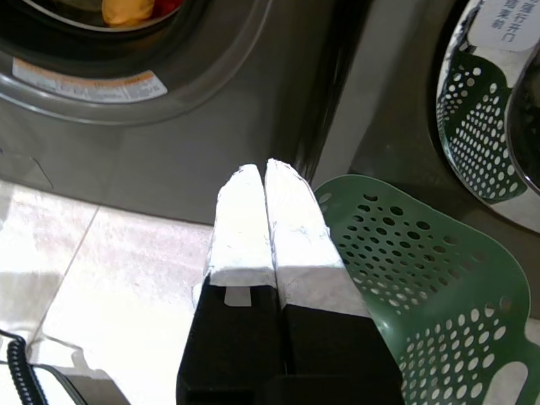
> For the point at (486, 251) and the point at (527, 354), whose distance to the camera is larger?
The point at (486, 251)
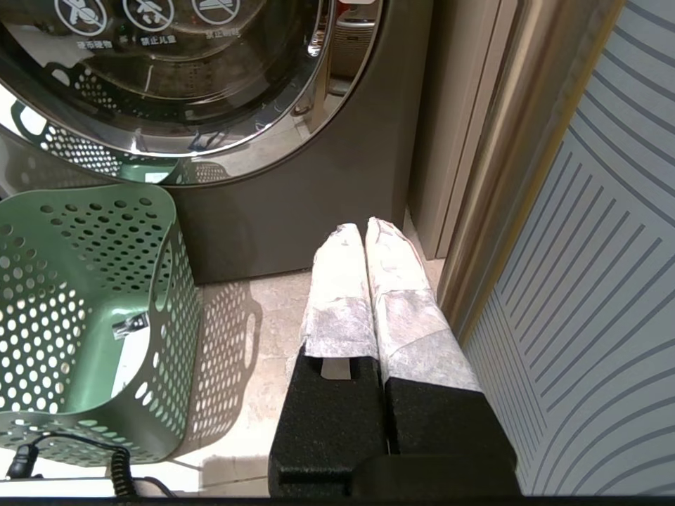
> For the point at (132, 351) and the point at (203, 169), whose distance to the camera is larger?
The point at (132, 351)
